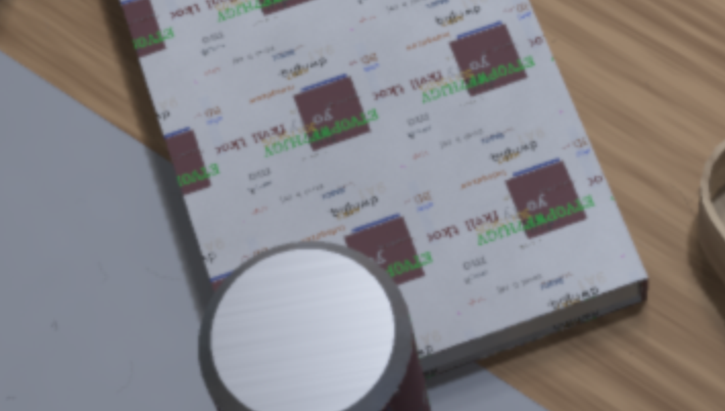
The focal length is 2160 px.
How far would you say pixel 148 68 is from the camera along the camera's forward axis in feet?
2.296

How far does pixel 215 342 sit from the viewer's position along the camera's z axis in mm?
531

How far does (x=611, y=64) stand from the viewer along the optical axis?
0.703 metres

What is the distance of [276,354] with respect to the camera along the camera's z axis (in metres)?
0.528

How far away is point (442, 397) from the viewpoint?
661 mm

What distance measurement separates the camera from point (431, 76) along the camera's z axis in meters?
0.688

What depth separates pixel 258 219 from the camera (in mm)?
673

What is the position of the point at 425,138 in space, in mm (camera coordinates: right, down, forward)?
(20, -21, 678)

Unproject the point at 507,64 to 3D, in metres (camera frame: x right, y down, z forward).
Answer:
(0.046, -0.045, 0.687)

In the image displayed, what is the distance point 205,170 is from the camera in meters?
0.682
